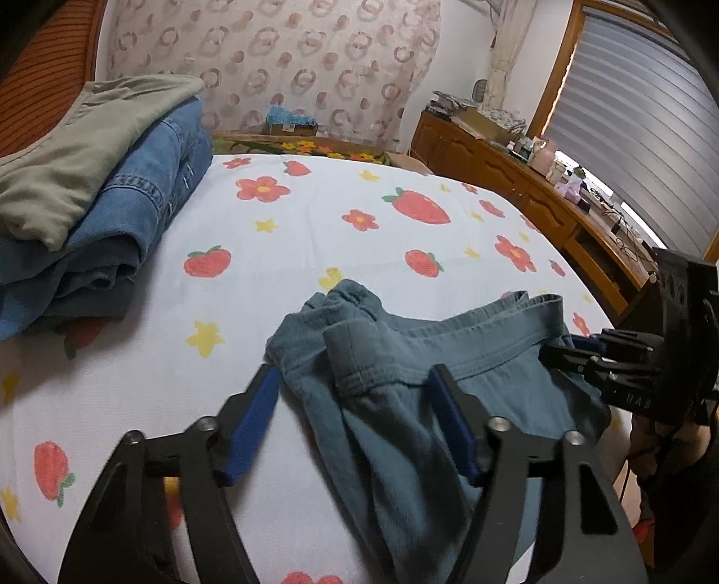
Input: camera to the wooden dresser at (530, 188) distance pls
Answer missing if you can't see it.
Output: 1.106m.
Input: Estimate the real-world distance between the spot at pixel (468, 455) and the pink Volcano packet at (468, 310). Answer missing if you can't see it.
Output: missing
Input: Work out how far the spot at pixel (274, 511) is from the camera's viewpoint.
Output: I'd say 0.084m.
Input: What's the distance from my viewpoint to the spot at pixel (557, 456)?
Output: Approximately 0.054m.
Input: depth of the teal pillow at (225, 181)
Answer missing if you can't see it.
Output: missing
